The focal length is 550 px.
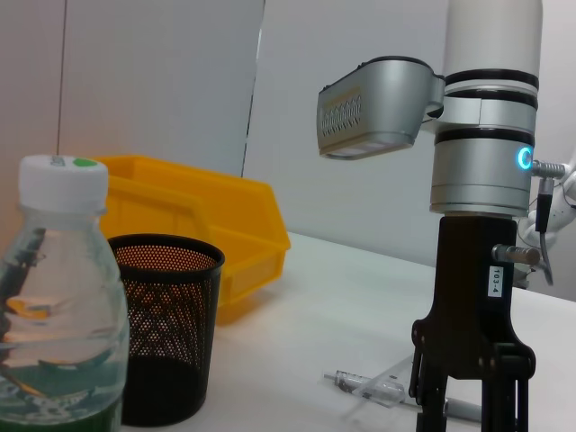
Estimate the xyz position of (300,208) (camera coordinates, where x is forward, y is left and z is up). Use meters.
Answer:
(0.905, -0.031, 0.016)

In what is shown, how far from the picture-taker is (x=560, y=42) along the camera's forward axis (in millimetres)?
2294

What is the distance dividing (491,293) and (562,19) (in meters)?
2.40

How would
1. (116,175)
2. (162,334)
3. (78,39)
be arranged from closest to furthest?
(162,334) → (78,39) → (116,175)

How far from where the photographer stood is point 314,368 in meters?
0.46

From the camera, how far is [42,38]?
1.665ft

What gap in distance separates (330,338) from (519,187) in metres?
0.27

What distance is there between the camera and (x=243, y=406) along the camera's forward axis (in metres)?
0.39

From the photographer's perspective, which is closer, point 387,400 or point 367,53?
point 387,400

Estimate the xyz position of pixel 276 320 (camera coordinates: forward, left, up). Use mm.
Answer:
(541, 5, -102)

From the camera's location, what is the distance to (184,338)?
1.146ft

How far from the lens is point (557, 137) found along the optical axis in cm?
235.1

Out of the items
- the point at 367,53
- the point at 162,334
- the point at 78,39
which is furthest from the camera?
the point at 367,53

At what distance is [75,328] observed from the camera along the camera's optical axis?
0.682 feet

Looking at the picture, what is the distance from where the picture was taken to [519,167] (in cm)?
30.0

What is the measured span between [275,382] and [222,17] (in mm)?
543

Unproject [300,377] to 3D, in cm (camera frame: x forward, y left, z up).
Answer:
(43.9, -1.5, -12.7)

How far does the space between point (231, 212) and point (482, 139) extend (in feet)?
1.14

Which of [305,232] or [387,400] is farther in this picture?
[305,232]

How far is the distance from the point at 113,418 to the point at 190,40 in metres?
0.58

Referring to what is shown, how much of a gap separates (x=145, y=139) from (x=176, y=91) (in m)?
0.08

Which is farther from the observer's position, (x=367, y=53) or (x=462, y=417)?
(x=367, y=53)

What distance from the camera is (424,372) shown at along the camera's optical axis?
33.4cm
